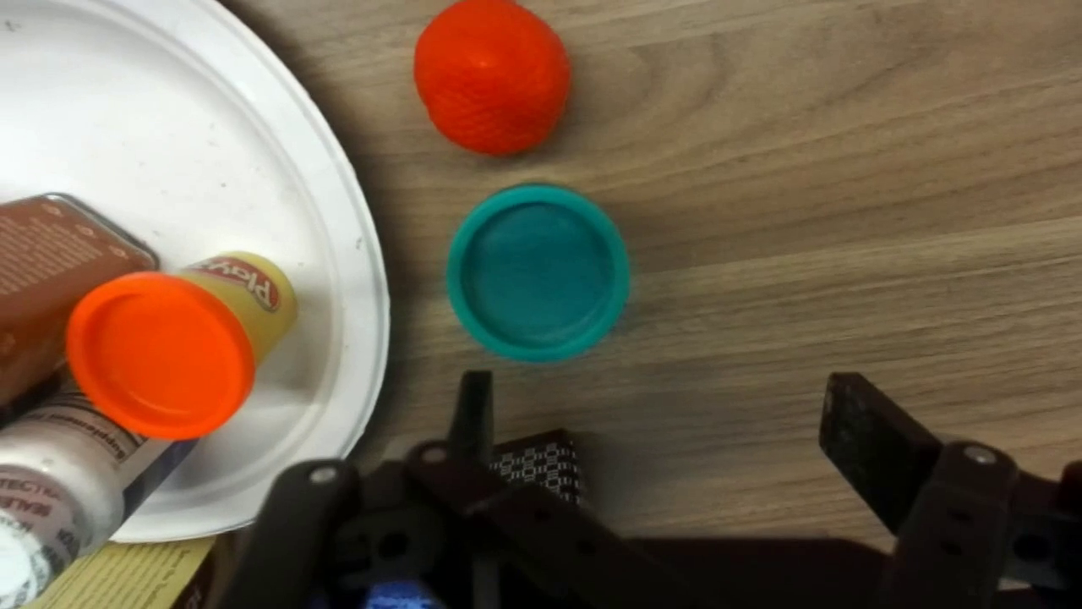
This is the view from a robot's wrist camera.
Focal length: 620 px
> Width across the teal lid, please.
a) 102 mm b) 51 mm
b
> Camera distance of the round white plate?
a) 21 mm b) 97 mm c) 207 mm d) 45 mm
c
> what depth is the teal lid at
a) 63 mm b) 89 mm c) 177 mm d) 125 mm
c
